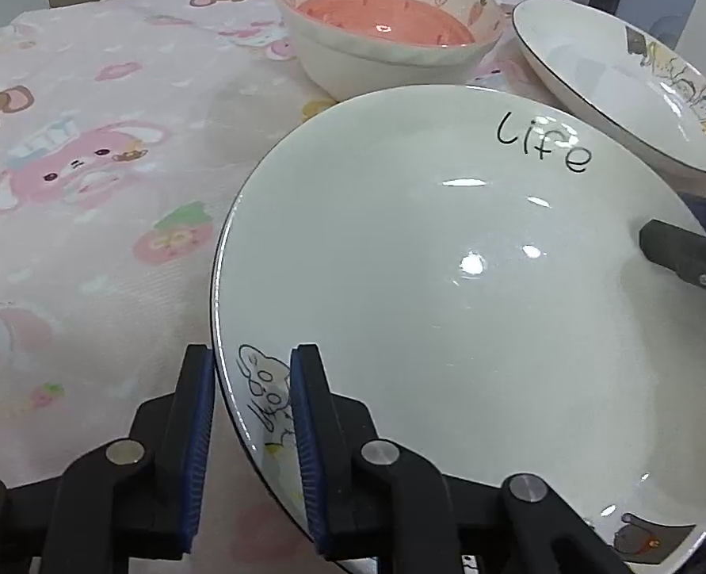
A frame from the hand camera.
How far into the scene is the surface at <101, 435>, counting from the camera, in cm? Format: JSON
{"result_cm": 13.8}
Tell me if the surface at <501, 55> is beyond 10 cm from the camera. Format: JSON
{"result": true}
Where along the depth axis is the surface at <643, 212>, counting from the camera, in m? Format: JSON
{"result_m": 0.191}
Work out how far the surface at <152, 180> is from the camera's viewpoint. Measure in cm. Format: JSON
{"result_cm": 20.3}
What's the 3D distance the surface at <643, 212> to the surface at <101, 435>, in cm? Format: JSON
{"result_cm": 23.4}
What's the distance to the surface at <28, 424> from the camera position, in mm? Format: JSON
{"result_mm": 134}
